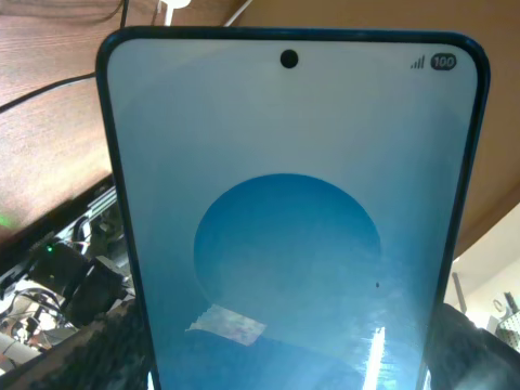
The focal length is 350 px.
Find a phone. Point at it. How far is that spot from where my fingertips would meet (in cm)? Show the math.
Where the fingertips would meet: at (294, 320), depth: about 9.5 cm
Phone: at (291, 134), depth: about 7.4 cm
Ahead = object depth - fingertip depth = 7.4 - 9.5 = -2.1 cm
Right of the fingertips: about 0.0 cm
Down from the fingertips: about -4.6 cm
Straight-line distance = sqrt(ahead^2 + right^2 + down^2) = sqrt((-2.1)^2 + 0.0^2 + (-4.6)^2) = 5.1 cm
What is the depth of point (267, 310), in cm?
9.1
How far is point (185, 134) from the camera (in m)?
0.074
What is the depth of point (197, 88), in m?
0.070
